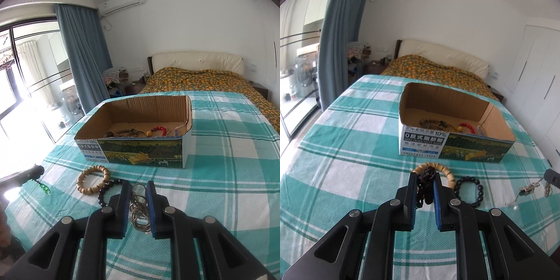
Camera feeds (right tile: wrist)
pixel column 433, row 240 camera distance: 16.3 cm
depth to pixel column 517, row 71: 190.6 cm
nearest to cam (pixel column 509, row 159|pixel column 433, row 63): pixel column 509, row 159
viewer distance to pixel column 493, row 149: 27.6 cm
camera depth of pixel column 379, row 185: 21.9 cm
pixel column 332, row 122 distance from lens: 31.0 cm
